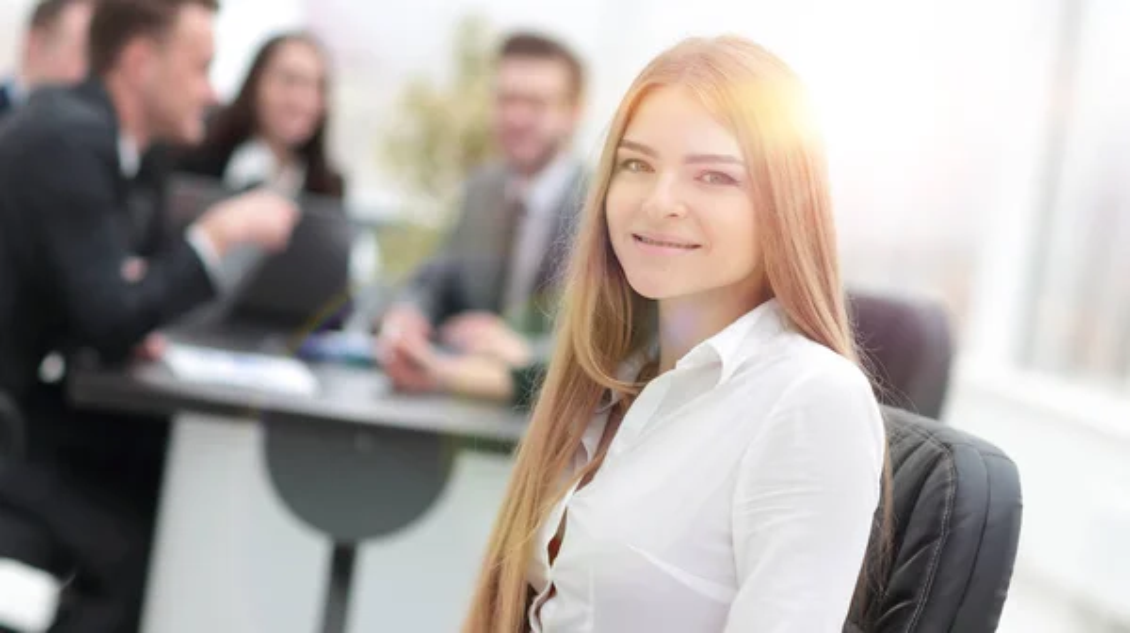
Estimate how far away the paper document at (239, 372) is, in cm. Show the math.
Edges: (160, 359), (317, 379)
True size ≈ 31.7 cm
Size in the image = √((317 - 160)² + (379 - 359)²) = 158 px
Focal length ≈ 1280 px
Depth = focal length · true size / size in the image = 1280 · 31.7 / 158 = 256.8 cm
